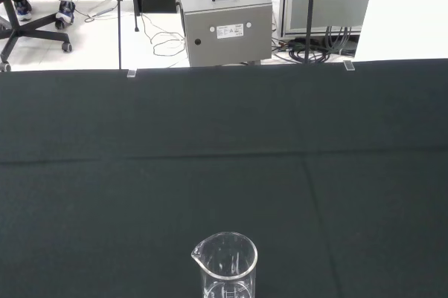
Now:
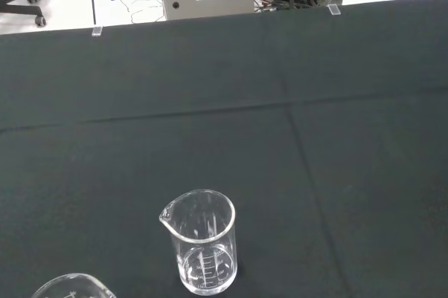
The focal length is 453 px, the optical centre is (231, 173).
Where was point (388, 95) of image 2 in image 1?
[395, 151]
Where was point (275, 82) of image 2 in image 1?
[293, 132]
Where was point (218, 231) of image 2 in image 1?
[240, 268]
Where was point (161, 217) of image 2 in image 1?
[193, 254]
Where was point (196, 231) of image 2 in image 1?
[221, 266]
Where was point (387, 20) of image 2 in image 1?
[397, 79]
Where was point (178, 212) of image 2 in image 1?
[207, 251]
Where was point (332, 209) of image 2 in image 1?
[340, 253]
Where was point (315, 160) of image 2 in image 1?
[327, 208]
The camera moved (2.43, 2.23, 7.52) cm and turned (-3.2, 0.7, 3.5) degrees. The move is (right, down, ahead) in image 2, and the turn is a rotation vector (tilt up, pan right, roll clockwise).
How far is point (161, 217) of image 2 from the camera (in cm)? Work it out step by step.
Match in image 1: (193, 254)
Lens distortion: small
Corrected for the turn = (193, 254) rotated by (3.2, -0.7, -3.5) degrees = (192, 231)
Parallax in x = 192 - 161 = 31 px
Pixels from centre = 192 - 231 = -39 px
Depth = (focal length · move right - pixels from centre · move ahead) / parallax = (453 · 2.43 - (-39) · 7.52) / 31 = (1100.79 - (-293.28)) / 31 = 1394.07 / 31 = 45.0 cm
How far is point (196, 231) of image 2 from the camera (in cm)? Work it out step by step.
Match in image 1: (221, 266)
Lens distortion: small
Corrected for the turn = (221, 266) rotated by (3.2, -0.7, -3.5) degrees = (220, 241)
Parallax in x = 220 - 196 = 24 px
Pixels from centre = 220 - 231 = -11 px
Depth = (focal length · move right - pixels from centre · move ahead) / parallax = (453 · 2.43 - (-11) · 7.52) / 24 = (1100.79 - (-82.72)) / 24 = 1183.51 / 24 = 49.3 cm
